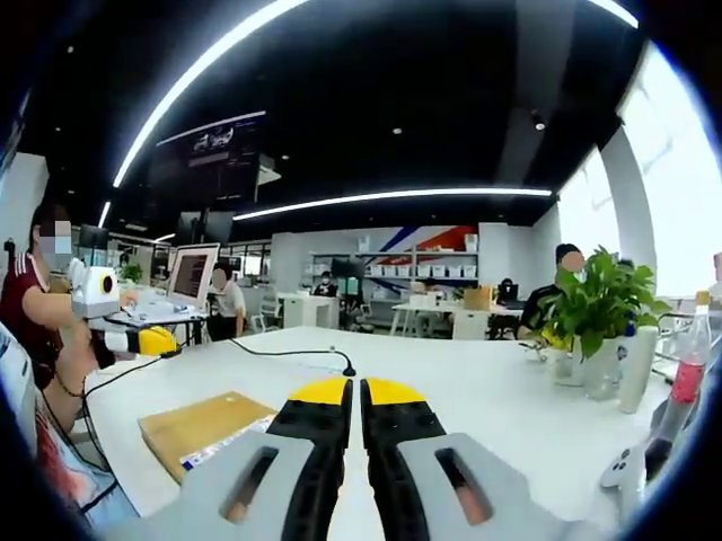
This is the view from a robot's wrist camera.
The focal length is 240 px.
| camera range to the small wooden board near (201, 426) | 230 mm |
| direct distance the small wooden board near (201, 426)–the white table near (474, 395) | 542 mm |
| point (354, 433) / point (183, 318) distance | 599 mm |
